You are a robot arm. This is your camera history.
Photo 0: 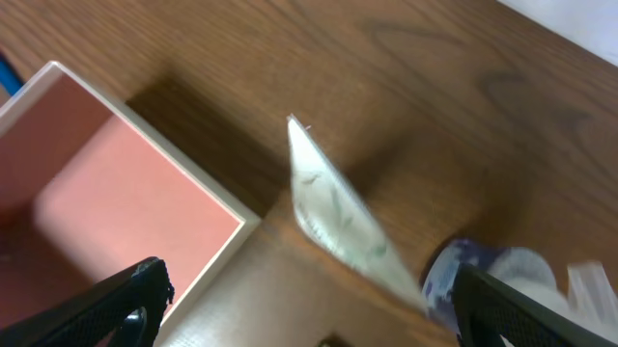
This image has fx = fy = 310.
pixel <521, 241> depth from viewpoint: 307 millimetres.
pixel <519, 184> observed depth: 315 millimetres.
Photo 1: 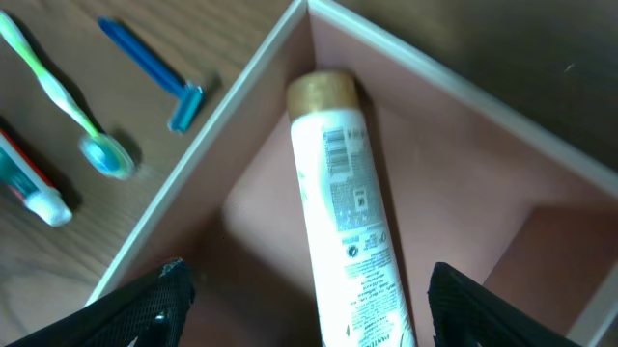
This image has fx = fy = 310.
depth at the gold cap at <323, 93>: 195 millimetres.
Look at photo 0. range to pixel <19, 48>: 328 millimetres.
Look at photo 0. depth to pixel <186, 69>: 327 millimetres.
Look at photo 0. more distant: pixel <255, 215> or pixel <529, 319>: Pixel <255, 215>.
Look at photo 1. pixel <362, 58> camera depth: 175 millimetres.
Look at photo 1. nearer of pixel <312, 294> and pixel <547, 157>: Pixel <547, 157>.
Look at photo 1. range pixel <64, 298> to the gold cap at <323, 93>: 258 millimetres.
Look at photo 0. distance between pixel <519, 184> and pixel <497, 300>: 299 millimetres.
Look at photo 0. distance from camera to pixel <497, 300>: 71 millimetres.
